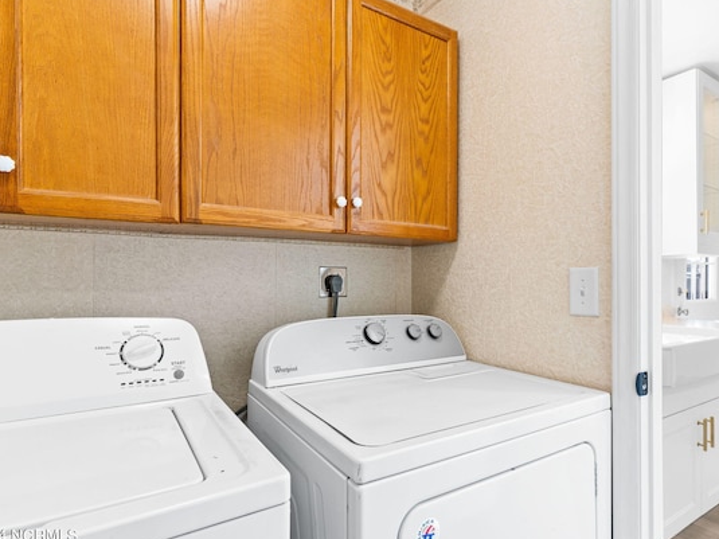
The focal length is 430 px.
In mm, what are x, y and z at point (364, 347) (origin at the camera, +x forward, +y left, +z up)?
(1386, -20, -252)

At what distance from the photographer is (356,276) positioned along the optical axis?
5.71ft

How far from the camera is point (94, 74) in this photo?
1.02 metres

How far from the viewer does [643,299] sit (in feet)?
3.44

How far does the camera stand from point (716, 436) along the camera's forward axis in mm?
1993

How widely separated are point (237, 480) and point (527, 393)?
0.76m

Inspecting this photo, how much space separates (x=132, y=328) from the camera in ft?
3.72

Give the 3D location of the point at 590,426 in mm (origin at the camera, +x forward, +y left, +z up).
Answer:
(1026, -573, -389)

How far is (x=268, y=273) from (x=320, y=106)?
0.60 m

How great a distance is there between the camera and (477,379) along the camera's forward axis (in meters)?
1.26

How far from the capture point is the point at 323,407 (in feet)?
3.29

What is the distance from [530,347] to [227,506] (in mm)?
1006

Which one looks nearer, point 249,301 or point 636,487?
point 636,487

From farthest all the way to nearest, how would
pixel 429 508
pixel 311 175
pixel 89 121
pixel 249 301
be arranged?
pixel 249 301 → pixel 311 175 → pixel 89 121 → pixel 429 508

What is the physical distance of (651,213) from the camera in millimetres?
1059

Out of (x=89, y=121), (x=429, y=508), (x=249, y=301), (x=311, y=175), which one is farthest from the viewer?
(x=249, y=301)

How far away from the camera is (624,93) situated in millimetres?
1065

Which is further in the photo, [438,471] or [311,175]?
[311,175]

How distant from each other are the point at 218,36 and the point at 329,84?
1.06 feet

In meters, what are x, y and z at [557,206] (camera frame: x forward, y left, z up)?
(1.24, -0.59, 0.19)

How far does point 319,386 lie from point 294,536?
38 centimetres

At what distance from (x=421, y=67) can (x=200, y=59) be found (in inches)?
29.6

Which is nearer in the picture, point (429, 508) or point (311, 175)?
point (429, 508)
